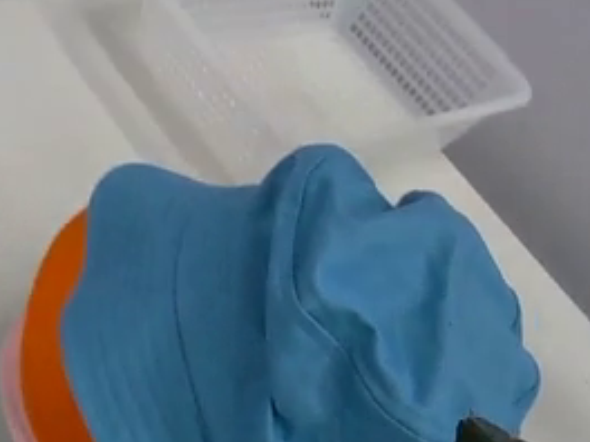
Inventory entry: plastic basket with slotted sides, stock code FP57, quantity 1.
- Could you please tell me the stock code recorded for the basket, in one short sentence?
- The stock code recorded for the basket is FP57.
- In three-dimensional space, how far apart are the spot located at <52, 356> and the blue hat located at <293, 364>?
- 11.2 centimeters
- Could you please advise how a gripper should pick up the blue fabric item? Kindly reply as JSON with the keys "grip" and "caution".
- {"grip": "pinch a raised fold of the fabric gently", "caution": "lift slowly so that the item underneath is not dragged along"}
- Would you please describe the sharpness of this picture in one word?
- Soft
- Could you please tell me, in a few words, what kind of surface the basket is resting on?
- A plain, whitish flat surface.
